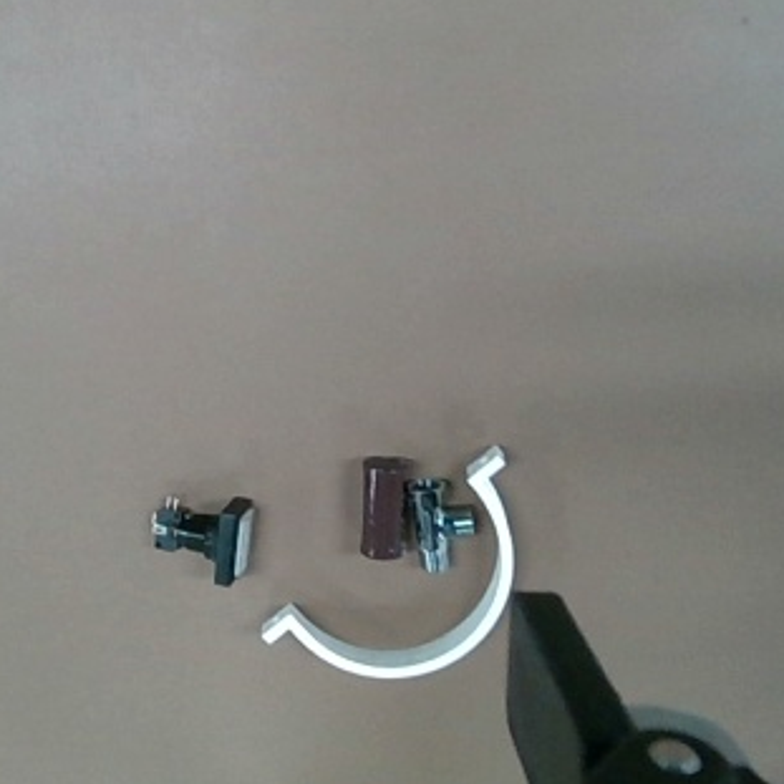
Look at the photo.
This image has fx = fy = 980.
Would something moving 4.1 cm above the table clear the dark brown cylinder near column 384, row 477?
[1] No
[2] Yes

2

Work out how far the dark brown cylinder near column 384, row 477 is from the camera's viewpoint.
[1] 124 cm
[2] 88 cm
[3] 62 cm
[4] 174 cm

3

